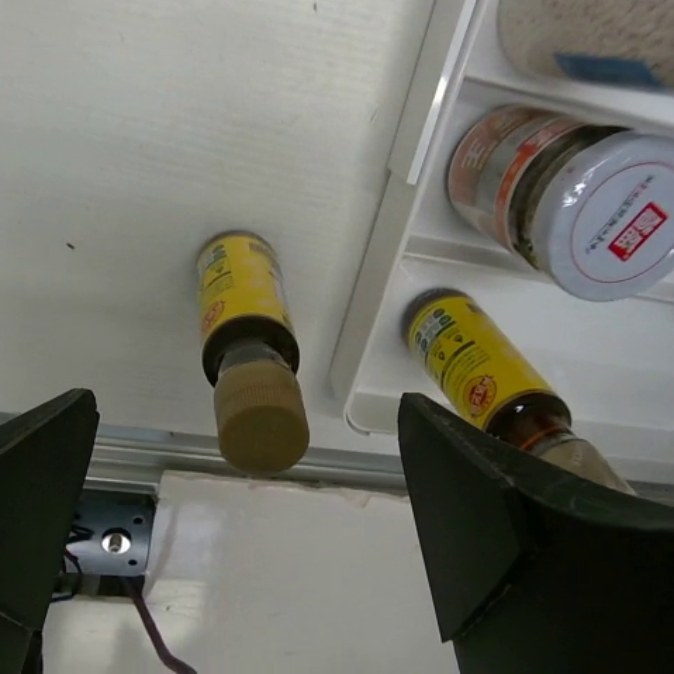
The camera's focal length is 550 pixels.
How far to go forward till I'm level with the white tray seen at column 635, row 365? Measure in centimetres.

13.1 centimetres

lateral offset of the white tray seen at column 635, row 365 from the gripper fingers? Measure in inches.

right 9.6 inches

